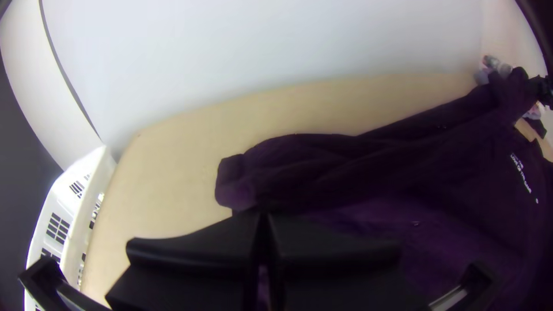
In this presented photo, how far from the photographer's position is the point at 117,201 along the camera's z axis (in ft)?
0.795

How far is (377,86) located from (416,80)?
0.119m

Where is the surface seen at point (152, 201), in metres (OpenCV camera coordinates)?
(-0.143, 0.056, 0.227)

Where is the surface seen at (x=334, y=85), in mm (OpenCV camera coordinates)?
(133, -136, 332)

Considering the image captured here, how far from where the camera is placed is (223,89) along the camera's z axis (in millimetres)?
561

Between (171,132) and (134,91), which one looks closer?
(171,132)

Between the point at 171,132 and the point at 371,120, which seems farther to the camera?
the point at 171,132

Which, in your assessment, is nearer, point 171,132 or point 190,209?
point 190,209

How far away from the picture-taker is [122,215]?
0.220 meters

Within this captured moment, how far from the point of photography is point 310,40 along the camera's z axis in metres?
0.467

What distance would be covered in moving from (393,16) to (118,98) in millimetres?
945

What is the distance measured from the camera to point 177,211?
8.26 inches

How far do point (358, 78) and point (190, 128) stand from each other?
333 millimetres

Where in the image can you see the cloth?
[311, 167]

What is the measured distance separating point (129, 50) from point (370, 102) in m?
0.644

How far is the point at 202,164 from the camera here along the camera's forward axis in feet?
0.839

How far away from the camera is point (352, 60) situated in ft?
1.659

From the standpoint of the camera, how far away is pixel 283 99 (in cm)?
32.7
